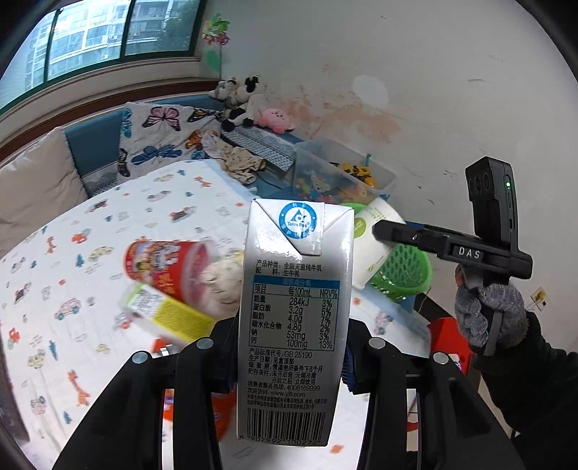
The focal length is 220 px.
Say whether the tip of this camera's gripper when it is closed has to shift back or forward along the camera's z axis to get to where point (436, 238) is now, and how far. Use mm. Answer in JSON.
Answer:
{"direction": "forward", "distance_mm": 23}

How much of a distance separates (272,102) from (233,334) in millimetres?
1424

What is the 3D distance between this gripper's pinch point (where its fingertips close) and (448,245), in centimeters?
13.0

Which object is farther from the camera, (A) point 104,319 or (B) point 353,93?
(B) point 353,93

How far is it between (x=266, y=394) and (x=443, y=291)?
131.0 centimetres

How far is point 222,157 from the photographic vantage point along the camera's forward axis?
1036 mm

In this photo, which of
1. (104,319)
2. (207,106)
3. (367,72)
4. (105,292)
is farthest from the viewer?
(207,106)

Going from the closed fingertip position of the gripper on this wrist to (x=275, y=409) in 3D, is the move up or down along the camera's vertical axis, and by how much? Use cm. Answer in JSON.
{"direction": "down", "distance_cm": 3.1}

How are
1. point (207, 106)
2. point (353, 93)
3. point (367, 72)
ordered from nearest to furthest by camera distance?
point (367, 72) → point (353, 93) → point (207, 106)

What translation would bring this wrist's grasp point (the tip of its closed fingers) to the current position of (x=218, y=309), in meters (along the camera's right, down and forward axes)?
(-0.073, 0.031, 0.088)

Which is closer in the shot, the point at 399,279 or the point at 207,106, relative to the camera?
the point at 399,279

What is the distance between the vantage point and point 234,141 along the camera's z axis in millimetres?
1165

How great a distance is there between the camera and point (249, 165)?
108.3cm

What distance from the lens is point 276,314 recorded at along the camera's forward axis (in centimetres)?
7.9

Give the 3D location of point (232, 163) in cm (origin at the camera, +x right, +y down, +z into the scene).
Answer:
(-28.3, -41.4, 104.3)

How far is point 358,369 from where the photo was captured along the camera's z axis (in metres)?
0.068

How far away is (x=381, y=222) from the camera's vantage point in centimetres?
19.6

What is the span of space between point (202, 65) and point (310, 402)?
7.133ft

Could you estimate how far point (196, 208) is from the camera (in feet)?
1.309

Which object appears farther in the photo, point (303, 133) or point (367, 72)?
point (303, 133)

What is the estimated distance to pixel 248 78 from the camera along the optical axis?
1003 millimetres

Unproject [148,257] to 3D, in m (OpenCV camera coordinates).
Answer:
(-0.166, 0.014, 0.227)

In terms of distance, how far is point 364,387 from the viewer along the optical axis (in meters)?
0.064

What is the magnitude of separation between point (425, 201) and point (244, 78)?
4.440 feet

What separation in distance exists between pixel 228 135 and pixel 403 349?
52.07 inches

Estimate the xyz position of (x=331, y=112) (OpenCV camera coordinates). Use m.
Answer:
(0.224, -0.701, 1.001)
